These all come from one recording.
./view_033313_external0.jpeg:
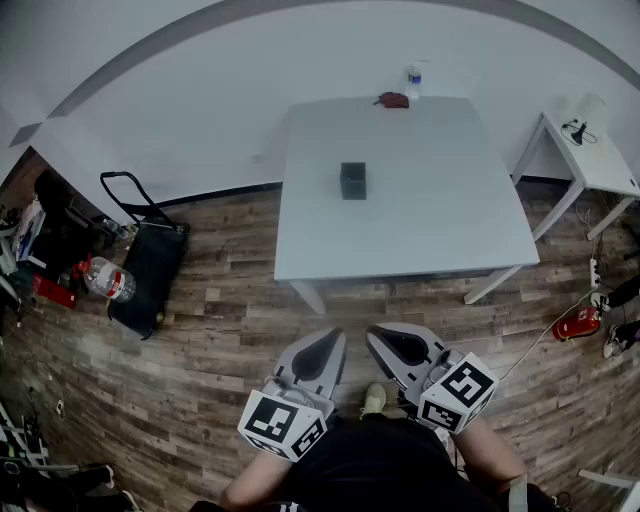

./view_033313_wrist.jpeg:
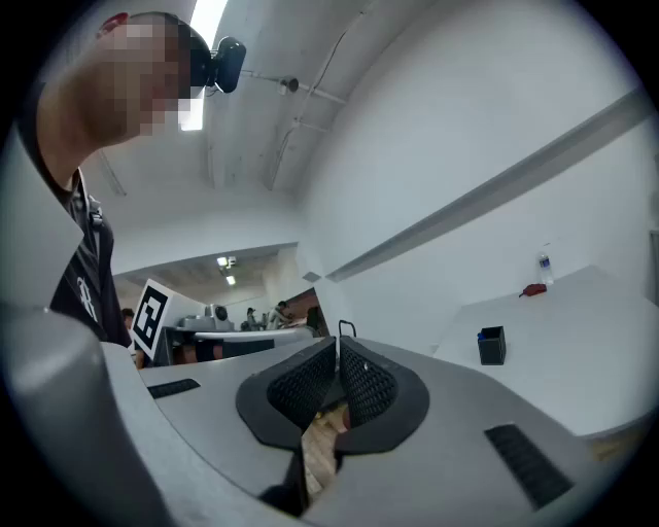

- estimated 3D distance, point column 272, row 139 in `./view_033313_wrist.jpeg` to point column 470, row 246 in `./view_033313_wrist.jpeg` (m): 2.0
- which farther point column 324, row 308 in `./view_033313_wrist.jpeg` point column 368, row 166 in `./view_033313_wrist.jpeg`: point column 324, row 308 in `./view_033313_wrist.jpeg`
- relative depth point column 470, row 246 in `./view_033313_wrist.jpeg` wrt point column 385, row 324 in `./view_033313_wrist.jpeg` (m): -0.6
